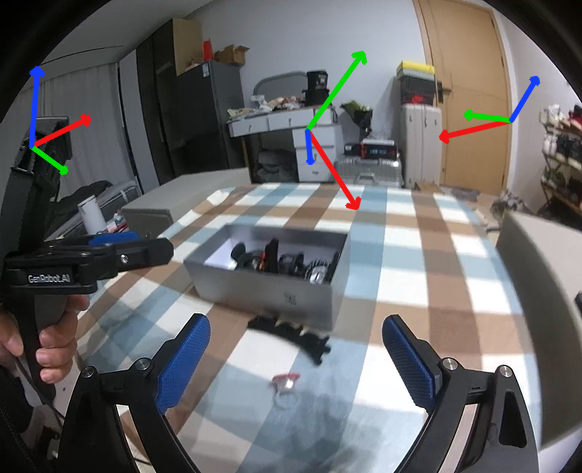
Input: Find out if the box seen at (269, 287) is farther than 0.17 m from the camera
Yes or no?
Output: Yes
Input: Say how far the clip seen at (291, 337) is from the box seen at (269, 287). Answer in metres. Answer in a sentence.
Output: It's about 0.05 m.
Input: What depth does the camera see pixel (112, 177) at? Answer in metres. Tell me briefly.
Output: 2.29 m from the camera.
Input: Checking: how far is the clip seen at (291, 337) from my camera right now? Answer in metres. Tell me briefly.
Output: About 0.21 m.
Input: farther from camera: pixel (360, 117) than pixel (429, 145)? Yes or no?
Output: Yes
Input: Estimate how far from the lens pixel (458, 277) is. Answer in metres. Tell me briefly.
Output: 0.25 m.
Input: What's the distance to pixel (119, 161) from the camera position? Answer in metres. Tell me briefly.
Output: 2.30 m.
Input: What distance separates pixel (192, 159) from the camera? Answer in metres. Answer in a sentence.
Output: It's roughly 2.09 m from the lens.
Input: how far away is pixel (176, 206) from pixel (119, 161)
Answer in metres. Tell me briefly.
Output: Around 3.15 m.
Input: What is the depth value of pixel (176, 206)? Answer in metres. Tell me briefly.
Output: 0.52 m, roughly.
